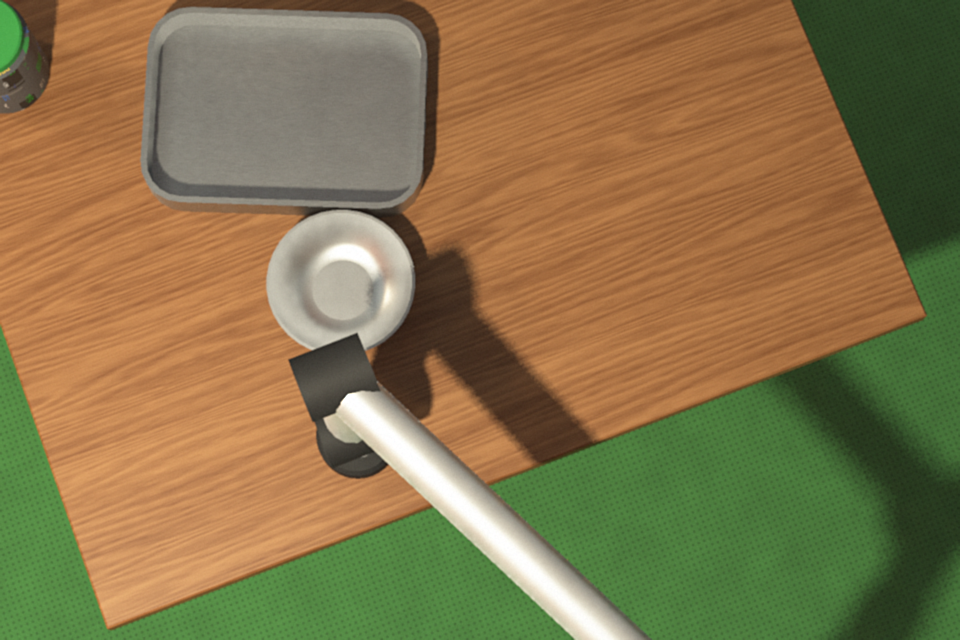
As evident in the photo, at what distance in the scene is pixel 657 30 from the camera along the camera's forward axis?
7.812ft

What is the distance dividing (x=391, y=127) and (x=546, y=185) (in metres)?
0.173

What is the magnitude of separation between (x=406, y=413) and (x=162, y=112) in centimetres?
50.4

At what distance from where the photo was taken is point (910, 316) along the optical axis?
2.324 metres

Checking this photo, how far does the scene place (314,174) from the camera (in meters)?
2.348

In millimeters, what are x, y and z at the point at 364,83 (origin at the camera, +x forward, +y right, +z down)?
(2366, -121, -248)

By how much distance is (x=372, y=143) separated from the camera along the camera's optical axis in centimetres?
235.4

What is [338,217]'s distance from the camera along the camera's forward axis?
230.5cm

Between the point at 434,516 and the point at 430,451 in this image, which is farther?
the point at 434,516

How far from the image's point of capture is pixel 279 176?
7.700ft

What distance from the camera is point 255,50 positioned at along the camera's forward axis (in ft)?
7.784

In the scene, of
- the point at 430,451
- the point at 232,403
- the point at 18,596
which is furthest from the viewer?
the point at 18,596

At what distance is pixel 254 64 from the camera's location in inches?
93.30

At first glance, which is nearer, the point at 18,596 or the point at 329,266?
the point at 329,266

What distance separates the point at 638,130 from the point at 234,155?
0.422 metres

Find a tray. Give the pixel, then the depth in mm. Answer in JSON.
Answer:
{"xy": [284, 112], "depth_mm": 2360}

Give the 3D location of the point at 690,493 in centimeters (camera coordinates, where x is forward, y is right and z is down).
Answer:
(298.2, 27.8, 22.9)

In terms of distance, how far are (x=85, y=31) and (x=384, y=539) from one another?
0.885 metres
